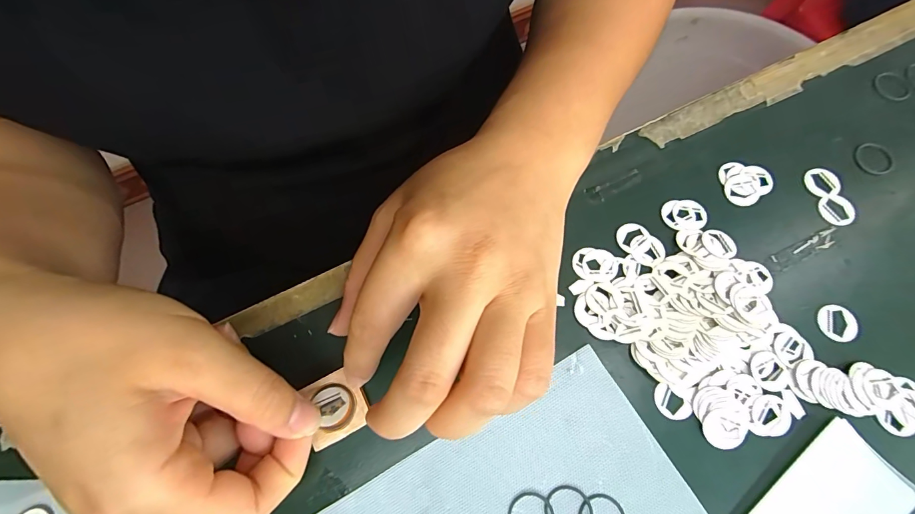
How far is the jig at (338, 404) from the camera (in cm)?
17.9
